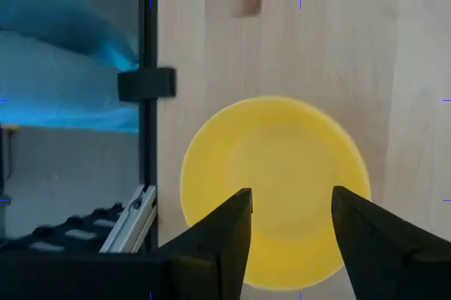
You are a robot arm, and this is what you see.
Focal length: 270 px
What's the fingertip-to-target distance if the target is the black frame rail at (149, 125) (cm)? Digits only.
16.9
